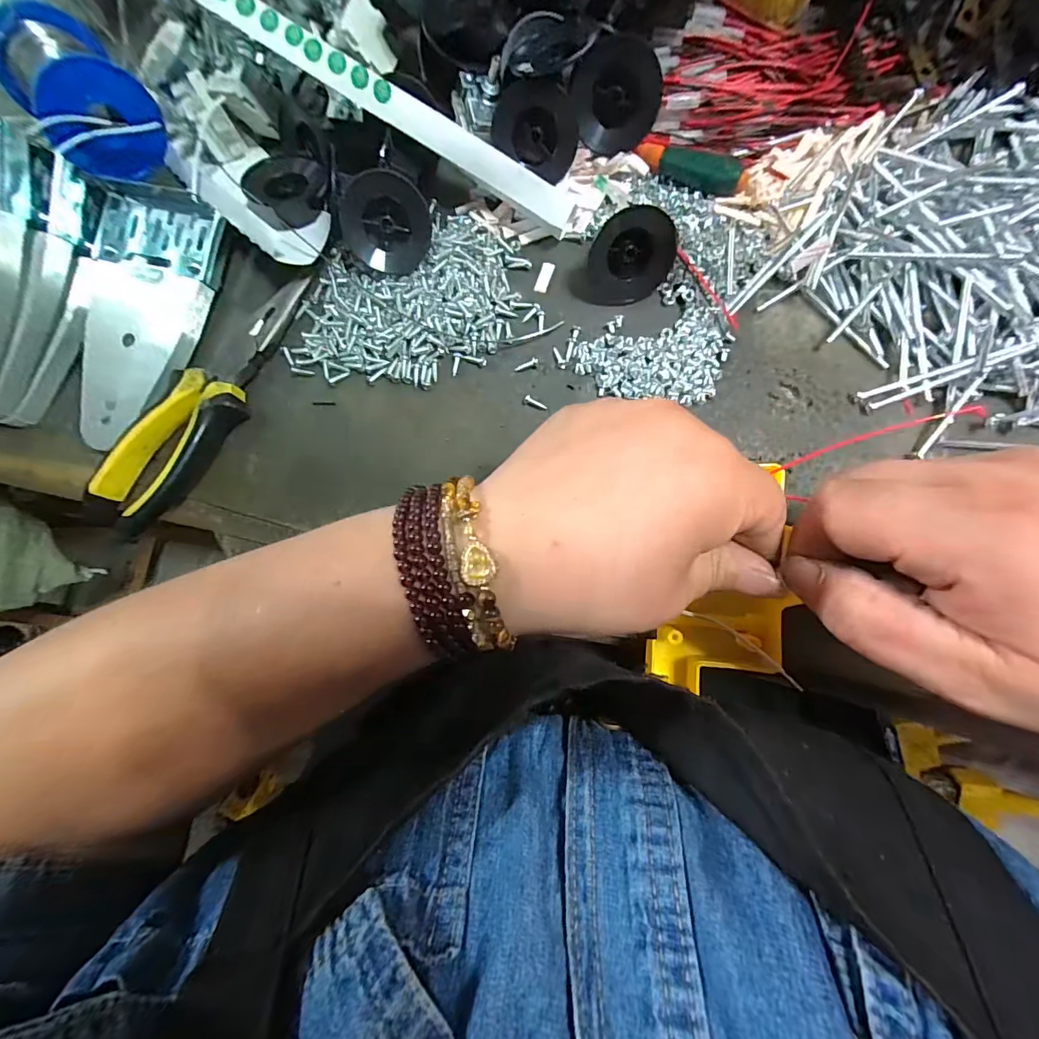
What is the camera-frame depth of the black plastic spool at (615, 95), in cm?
25.4
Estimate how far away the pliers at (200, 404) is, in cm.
27.2
